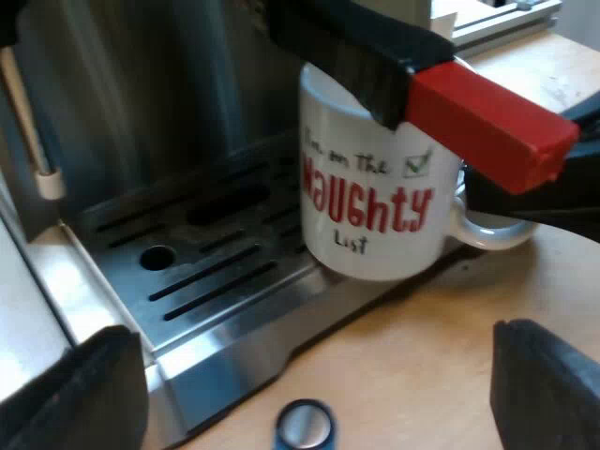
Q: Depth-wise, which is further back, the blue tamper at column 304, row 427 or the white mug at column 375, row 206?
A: The white mug
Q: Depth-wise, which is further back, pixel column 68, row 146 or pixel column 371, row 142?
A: Pixel column 68, row 146
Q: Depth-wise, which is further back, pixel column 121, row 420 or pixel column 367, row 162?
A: Pixel column 367, row 162
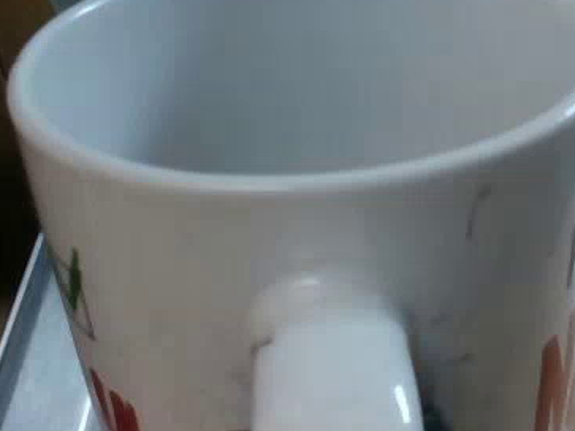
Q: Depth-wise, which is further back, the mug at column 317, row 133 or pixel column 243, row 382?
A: The mug at column 317, row 133
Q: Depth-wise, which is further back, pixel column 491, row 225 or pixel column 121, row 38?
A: Pixel column 121, row 38
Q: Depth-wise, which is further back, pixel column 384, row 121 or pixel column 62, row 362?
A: Pixel column 62, row 362
